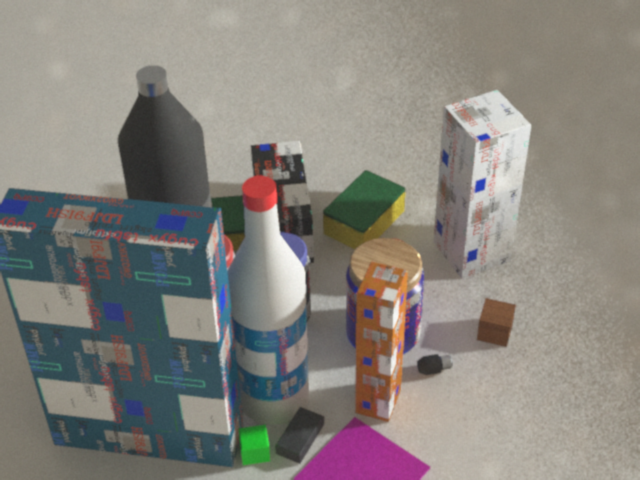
**Question:** What gripper opening do I need for the cube seen at [254, 444]? Tell me briefly.
**Answer:** Width-wise, the cube seen at [254, 444] comes in at 1.1 in.

**Question:** In the real world, how wide is the bottle seen at [268, 313]? Tell me briefly.
**Answer:** Width-wise, the bottle seen at [268, 313] comes in at 2.8 in.

**Question:** In this image, is the box seen at [480, 182] narrower than 5.2 in? Answer yes or no.
**Answer:** Yes

**Question:** Say which is more distant from the camera: the bottle seen at [268, 313] or the box seen at [480, 182]. Use a full sentence.
**Answer:** Comparing the bottle seen at [268, 313] with the box seen at [480, 182], the object at greater depth is the box.

